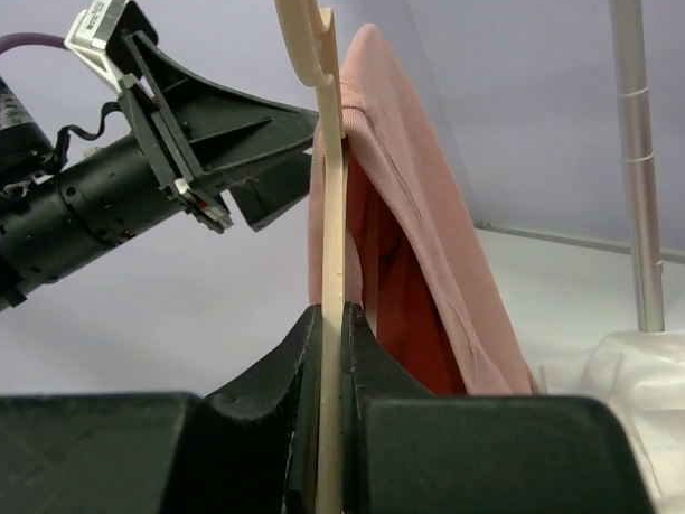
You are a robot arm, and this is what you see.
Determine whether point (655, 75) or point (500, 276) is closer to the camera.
Point (655, 75)
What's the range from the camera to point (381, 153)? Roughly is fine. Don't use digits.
One hundred sixty millimetres
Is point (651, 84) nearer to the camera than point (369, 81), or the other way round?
Point (369, 81)
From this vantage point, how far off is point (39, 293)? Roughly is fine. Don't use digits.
Six hundred thirty-two millimetres
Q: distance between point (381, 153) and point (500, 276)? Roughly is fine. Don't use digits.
Six hundred sixty-four millimetres
